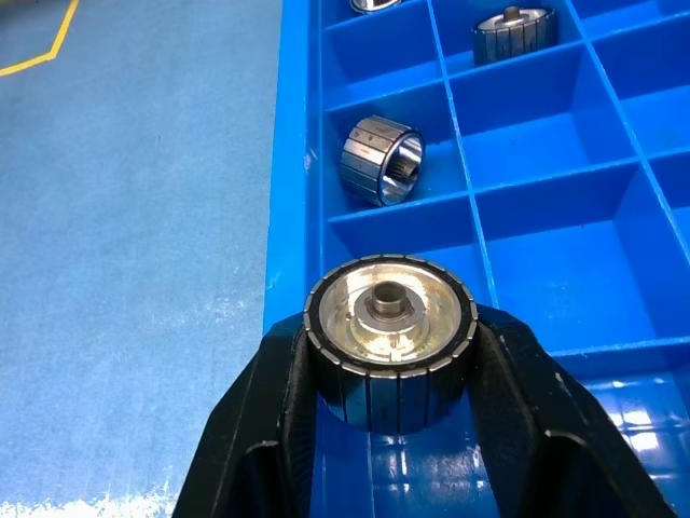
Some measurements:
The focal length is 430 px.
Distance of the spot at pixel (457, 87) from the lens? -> The spot at pixel (457, 87) sits about 17.1 centimeters away.
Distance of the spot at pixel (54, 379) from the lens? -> The spot at pixel (54, 379) sits about 20.5 centimeters away.
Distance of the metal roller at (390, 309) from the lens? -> The metal roller at (390, 309) sits about 9.0 centimeters away.
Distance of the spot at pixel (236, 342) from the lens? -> The spot at pixel (236, 342) sits about 18.5 centimeters away.
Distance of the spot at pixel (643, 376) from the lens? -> The spot at pixel (643, 376) sits about 12.8 centimeters away.
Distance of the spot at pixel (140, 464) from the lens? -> The spot at pixel (140, 464) sits about 17.1 centimeters away.
